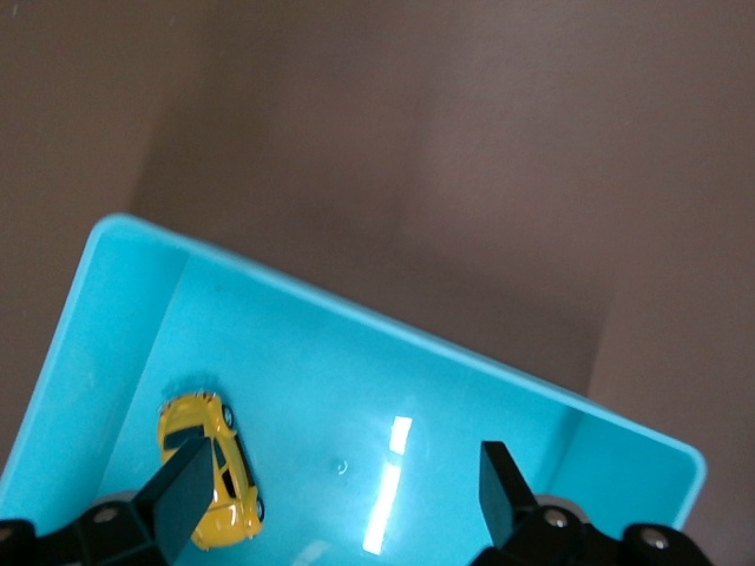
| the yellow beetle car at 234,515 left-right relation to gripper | left |
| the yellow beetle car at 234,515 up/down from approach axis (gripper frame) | down: 10.5 cm |
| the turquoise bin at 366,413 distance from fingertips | 15.9 cm |
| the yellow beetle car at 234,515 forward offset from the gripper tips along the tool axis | 12.0 cm |
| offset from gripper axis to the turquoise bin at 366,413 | right: 0.2 cm; down: 4.8 cm |
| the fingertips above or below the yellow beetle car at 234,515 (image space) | above |
